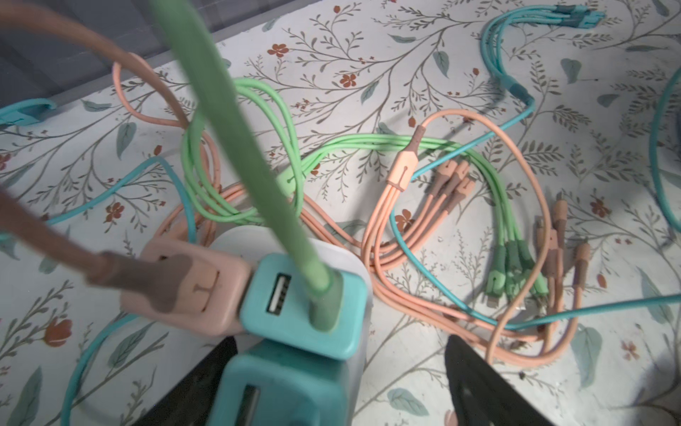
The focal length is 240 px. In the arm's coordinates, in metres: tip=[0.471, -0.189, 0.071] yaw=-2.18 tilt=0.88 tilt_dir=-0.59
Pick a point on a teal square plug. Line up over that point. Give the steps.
Teal square plug: at (268, 295)
Going straight down, the gripper lands at: (338, 351)
Gap right in the image ≈ -0.022 m
Gap up in the image ≈ 0.016 m
Image right, in the arm's axes = (cos(yaw), sin(yaw)) = (cos(-2.18), sin(-2.18)) = (-0.572, -0.820)
Image up, in the arm's axes = (-sin(yaw), cos(yaw)) = (0.820, -0.572)
Move = gap right * image right + gap up * image up = -0.022 * (-0.572, -0.820) + 0.016 * (0.820, -0.572) = (0.026, 0.009) m
Target = tip + move = (0.471, -0.189) + (0.026, 0.009) = (0.497, -0.180) m
Length of the move = sqrt(0.026^2 + 0.009^2) = 0.028 m
Lined up before the move (within 0.02 m)? 0.028 >= 0.02, so no
